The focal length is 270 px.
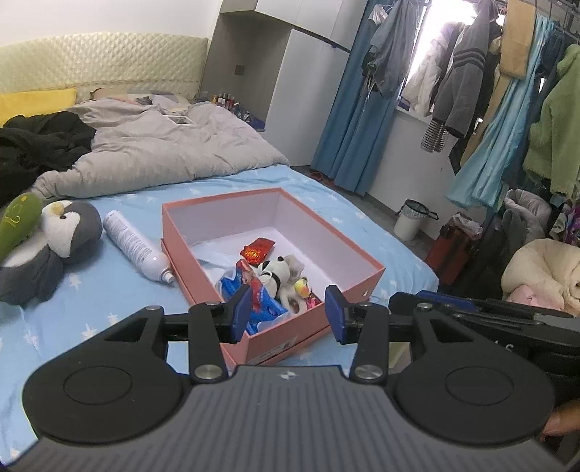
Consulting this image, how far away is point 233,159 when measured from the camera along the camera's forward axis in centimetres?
93.6

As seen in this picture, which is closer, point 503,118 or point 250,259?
point 250,259

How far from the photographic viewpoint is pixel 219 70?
186.4 cm

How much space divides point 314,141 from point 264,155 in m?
1.524

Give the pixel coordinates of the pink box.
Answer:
(365, 269)

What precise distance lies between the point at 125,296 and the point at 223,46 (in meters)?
2.048

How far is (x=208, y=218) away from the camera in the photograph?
57.9 centimetres

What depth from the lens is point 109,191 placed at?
616mm

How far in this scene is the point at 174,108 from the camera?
3.985ft

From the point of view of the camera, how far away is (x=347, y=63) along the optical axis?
2.099 meters

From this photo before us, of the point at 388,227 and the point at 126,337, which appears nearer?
the point at 126,337

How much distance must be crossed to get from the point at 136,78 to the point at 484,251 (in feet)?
8.166

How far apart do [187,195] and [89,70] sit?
1.447 m

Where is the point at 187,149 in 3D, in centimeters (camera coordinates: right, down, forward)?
(-32.8, -25.2, 81.0)

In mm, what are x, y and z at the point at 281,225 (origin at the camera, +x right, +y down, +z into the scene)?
(-21, -7, 695)

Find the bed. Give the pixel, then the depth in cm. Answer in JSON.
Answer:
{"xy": [109, 301], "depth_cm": 39.3}

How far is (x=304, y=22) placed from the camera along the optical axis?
1.560m

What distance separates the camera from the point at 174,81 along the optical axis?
1651mm

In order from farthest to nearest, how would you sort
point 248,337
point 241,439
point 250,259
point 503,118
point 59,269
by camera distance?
1. point 503,118
2. point 250,259
3. point 59,269
4. point 248,337
5. point 241,439
